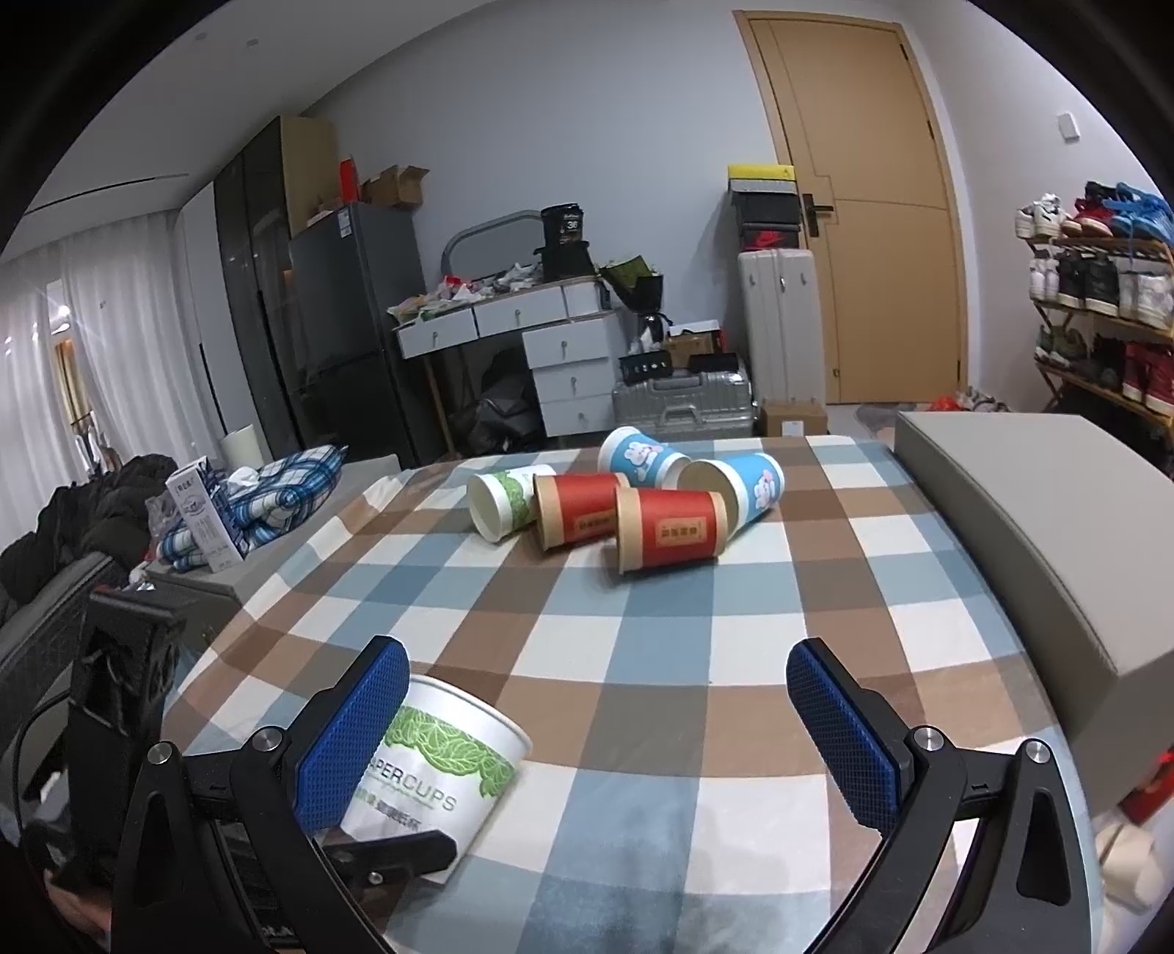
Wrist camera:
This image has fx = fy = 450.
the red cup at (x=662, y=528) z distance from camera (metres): 0.322
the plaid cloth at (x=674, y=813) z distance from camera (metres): 0.175
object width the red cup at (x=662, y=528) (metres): 0.054
